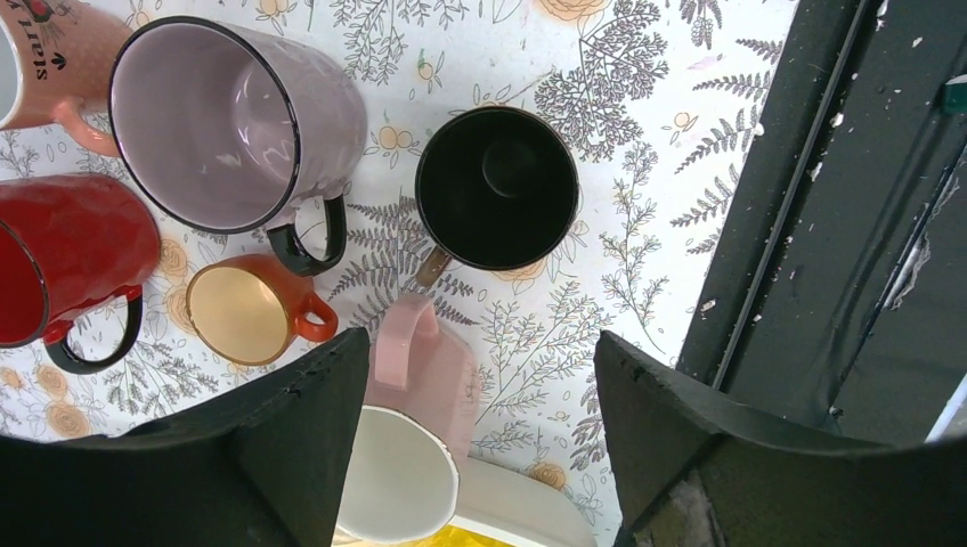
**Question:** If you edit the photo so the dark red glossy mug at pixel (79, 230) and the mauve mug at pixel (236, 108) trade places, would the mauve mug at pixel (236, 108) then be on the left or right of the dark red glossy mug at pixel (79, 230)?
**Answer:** left

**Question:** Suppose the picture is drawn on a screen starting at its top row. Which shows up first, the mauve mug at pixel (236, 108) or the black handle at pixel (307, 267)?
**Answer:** the mauve mug

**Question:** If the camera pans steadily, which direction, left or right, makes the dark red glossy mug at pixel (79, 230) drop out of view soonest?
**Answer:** right

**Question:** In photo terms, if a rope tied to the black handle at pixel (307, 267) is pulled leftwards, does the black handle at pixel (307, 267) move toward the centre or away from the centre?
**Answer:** away from the centre

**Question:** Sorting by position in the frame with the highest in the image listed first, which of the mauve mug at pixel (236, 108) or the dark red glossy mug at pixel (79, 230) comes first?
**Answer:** the mauve mug

